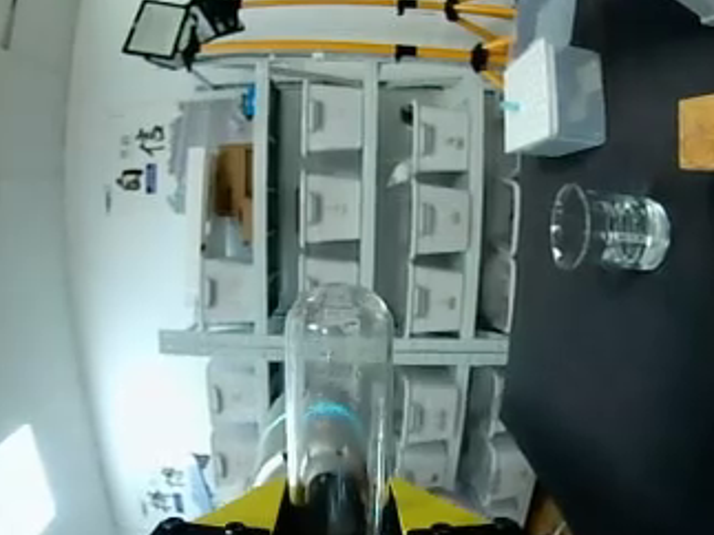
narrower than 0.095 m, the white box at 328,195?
no
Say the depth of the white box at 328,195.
approx. 1.75 m
